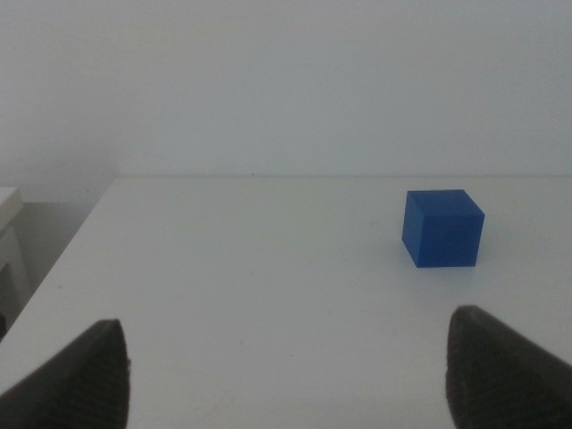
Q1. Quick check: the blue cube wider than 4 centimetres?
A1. yep

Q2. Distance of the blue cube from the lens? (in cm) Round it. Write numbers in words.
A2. forty-five centimetres

